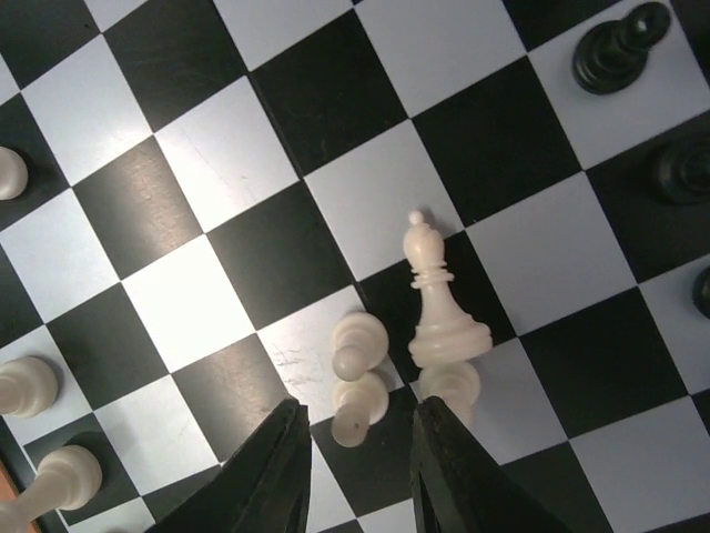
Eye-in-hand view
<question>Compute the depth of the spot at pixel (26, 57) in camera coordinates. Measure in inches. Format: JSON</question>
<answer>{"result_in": 5.0}</answer>
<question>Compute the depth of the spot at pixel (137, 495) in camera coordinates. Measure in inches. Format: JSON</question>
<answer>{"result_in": 5.5}</answer>
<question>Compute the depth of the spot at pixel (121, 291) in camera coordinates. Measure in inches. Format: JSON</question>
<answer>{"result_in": 5.1}</answer>
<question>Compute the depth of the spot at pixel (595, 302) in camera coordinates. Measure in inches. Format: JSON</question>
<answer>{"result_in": 4.3}</answer>
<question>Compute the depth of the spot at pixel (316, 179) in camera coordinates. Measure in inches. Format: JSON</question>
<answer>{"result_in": 4.6}</answer>
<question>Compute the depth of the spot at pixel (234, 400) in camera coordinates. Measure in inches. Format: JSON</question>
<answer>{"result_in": 5.1}</answer>
